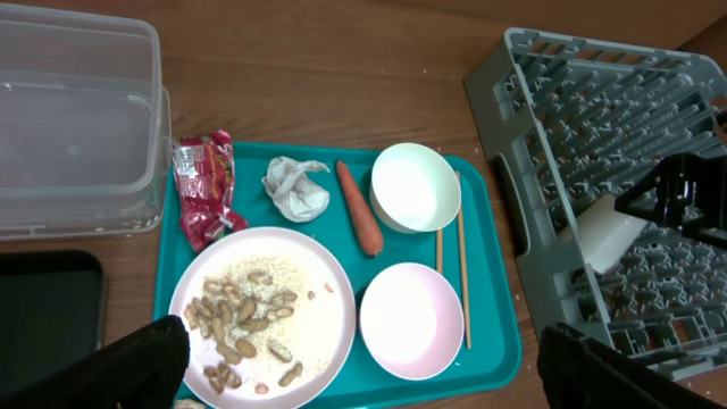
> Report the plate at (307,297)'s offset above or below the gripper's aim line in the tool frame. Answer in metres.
0.198 m down
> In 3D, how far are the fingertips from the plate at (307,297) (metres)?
0.326 m
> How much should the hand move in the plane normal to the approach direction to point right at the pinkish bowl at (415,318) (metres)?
0.059 m to the right / 0.236 m down
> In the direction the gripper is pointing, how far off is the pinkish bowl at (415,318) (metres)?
0.257 m
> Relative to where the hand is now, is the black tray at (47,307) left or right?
left
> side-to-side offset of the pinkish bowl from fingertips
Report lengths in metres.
0.059 m to the right
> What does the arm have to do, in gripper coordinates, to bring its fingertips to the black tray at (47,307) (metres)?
0.295 m to the left / 0.163 m down / 0.192 m forward
